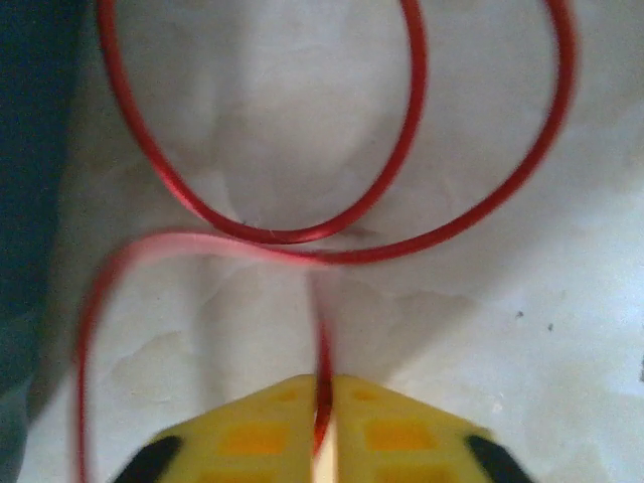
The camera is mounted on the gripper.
<question>How much is the distance from point (634, 223) to the table at pixel (483, 332) in meters?</question>
<answer>~0.043 metres.</answer>
<question>How much is the distance from point (420, 358) to the teal tray at pixel (30, 151) in meters?</question>
<answer>~0.090 metres.</answer>
<question>How much is the distance from point (279, 134) to point (625, 22) in meters?</question>
<answer>~0.081 metres.</answer>
<question>How much is the distance from point (71, 334) to point (1, 309) in meters?</question>
<answer>~0.026 metres.</answer>
<question>Between the teal tray at pixel (30, 151) and point (634, 223), which is nearer the lens?</question>
<answer>The teal tray at pixel (30, 151).</answer>
